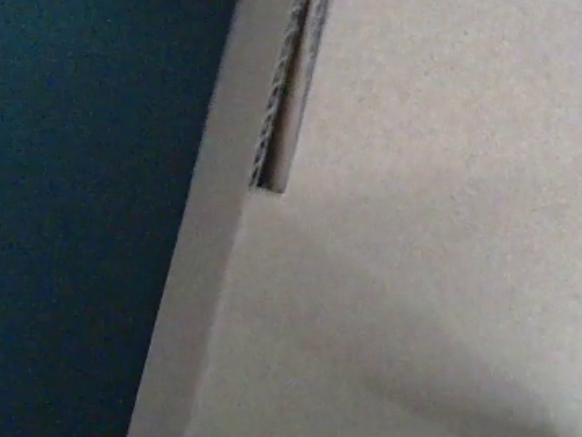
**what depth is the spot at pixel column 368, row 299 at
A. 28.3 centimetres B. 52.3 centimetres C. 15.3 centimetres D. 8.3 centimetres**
D.

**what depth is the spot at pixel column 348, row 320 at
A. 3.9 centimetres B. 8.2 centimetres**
B.

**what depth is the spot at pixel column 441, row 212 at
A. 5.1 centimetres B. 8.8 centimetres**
B.

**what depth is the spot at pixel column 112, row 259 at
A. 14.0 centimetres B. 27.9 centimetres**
A.

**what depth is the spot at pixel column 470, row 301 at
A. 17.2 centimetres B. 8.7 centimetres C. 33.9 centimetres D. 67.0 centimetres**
B.

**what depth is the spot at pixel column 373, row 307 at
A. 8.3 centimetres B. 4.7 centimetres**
A.

